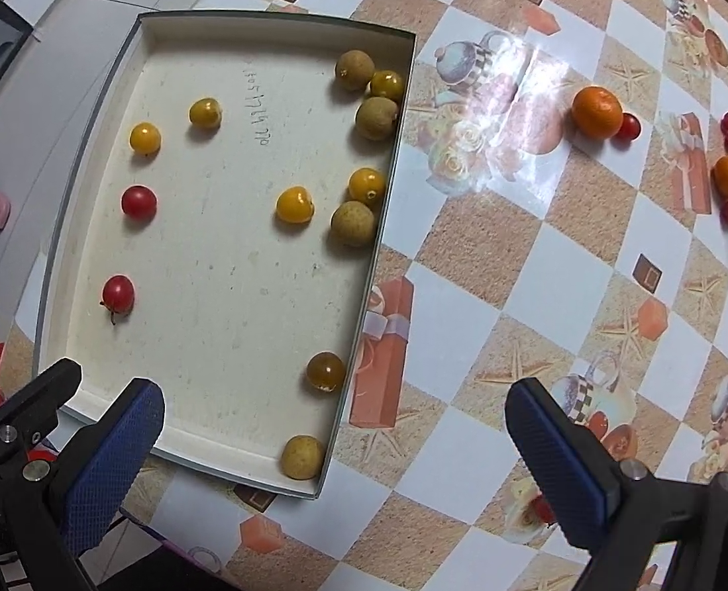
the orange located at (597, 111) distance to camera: 221 millimeters
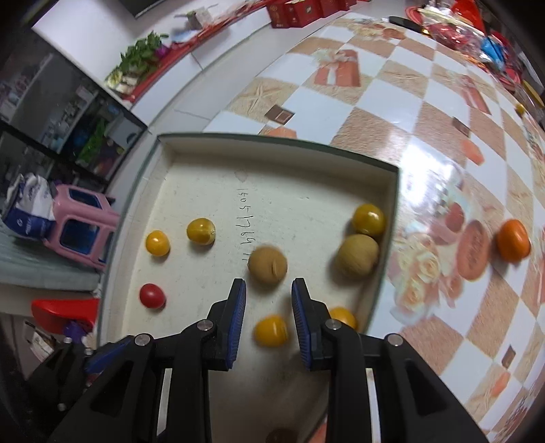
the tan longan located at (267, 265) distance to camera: 122 millimeters
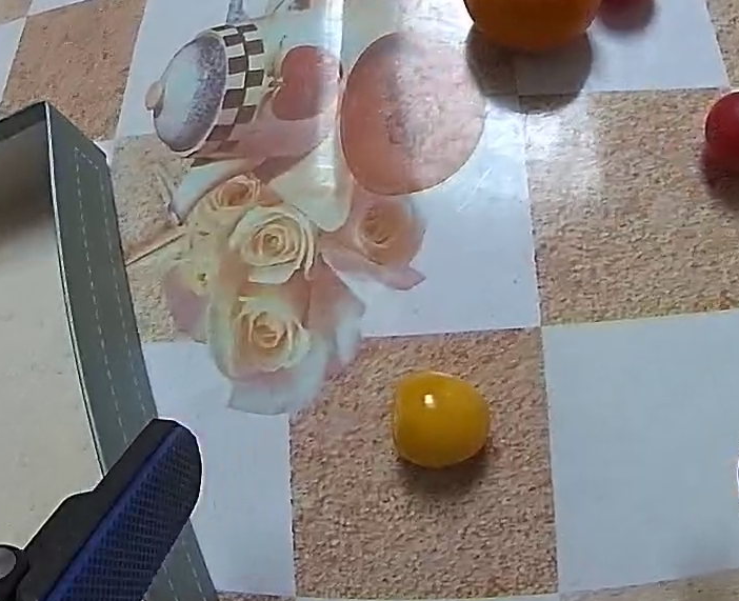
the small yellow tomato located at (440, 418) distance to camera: 139 millimeters
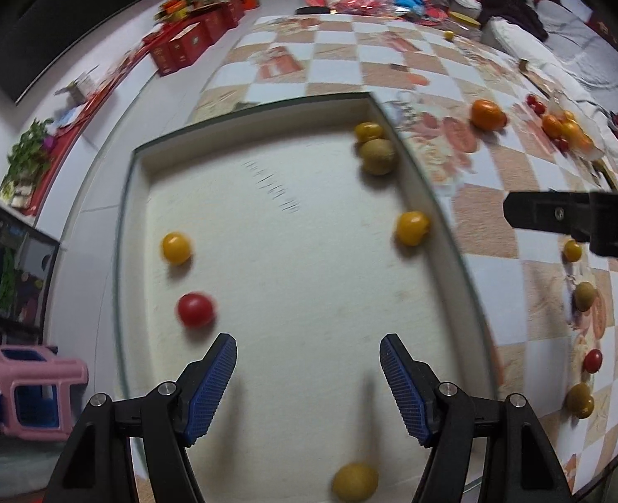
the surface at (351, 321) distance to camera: 146 millimeters
